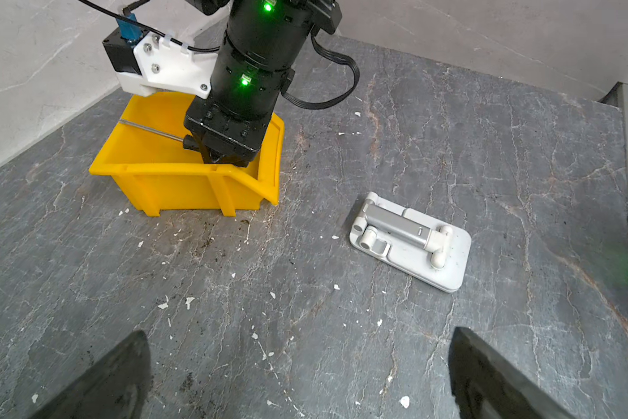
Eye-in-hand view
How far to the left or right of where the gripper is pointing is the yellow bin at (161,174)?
Best guess: 0.134 m left.
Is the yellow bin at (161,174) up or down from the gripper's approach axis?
Go down.
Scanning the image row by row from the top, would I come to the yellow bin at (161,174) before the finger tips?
Yes.
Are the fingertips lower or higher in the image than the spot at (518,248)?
The fingertips are lower in the image.
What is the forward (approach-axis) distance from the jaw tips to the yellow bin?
The yellow bin: 0.208 m.
